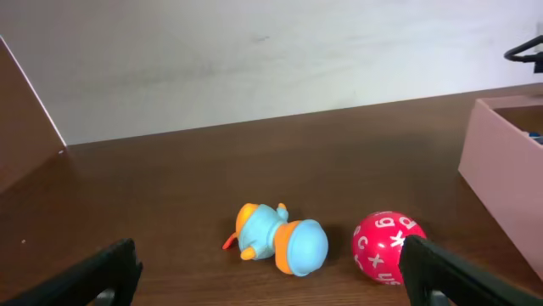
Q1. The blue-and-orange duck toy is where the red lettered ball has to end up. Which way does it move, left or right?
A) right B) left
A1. B)

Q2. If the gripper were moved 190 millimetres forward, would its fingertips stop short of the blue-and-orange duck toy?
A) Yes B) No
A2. B)

